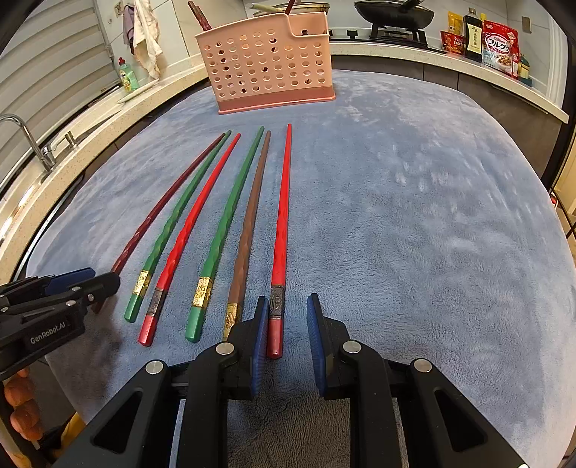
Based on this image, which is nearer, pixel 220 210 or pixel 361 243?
pixel 361 243

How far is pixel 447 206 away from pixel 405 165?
0.181 feet

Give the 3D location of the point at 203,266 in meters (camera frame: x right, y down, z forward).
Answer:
(-0.054, 0.021, 0.143)

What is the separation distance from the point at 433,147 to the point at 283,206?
0.173m

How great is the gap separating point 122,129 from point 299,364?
0.579 m

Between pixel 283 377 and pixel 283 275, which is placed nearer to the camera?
pixel 283 377

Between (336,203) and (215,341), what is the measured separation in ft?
0.401

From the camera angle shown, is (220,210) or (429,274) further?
(220,210)

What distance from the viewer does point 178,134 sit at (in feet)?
1.031

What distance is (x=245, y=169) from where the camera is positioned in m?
0.207

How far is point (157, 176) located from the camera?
240 mm

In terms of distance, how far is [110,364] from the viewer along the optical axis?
108 millimetres

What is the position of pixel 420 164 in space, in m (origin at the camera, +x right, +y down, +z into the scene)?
(0.121, -0.065, 0.182)

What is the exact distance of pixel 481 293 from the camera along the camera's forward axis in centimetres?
10.3

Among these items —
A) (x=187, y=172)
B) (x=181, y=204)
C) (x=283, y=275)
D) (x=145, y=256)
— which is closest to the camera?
(x=283, y=275)

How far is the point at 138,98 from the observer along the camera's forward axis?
1.754 feet

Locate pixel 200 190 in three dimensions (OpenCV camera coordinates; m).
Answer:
(-0.080, -0.041, 0.204)

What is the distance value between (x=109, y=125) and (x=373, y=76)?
1.922 feet

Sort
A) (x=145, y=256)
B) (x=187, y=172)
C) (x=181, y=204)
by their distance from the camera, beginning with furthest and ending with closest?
1. (x=187, y=172)
2. (x=181, y=204)
3. (x=145, y=256)

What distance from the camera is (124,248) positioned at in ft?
0.569

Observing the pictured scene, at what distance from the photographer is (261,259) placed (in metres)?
0.145

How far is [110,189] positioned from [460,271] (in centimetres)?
39.3

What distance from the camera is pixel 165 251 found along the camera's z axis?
16.2 cm
